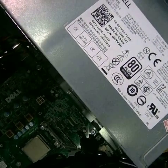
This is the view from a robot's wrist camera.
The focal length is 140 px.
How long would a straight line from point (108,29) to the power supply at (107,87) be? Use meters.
It's about 0.034 m.
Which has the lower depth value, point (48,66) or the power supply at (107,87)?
The power supply at (107,87) is in front.
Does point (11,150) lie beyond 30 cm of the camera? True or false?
False
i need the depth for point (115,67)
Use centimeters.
The depth is 8.1 cm.
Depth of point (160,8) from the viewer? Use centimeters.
About 8.6 cm.
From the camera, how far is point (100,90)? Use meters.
Estimated at 0.080 m.
